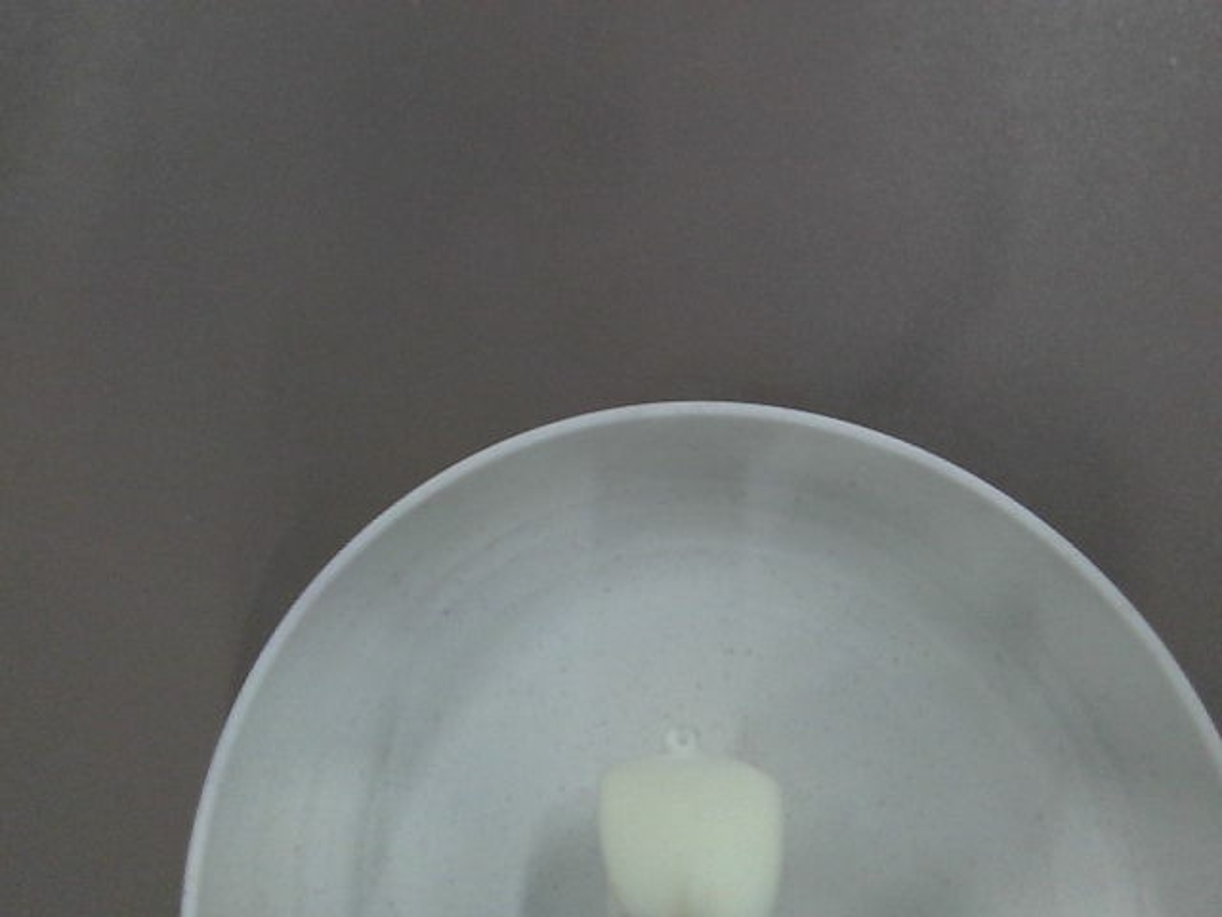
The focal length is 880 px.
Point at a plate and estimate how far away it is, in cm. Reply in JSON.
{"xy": [476, 631], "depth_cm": 19.1}
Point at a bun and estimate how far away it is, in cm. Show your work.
Location: (694, 835)
Edge pixels: (598, 823), (783, 823)
Span in the image = 783 - 598 = 185 px
Actual span ≈ 3.5 cm
Depth = focal length * actual span / span in the image = 880 * 3.5 / 185 = 16.6 cm
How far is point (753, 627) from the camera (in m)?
0.187
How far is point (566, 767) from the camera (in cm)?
18.9
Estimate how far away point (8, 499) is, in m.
0.216
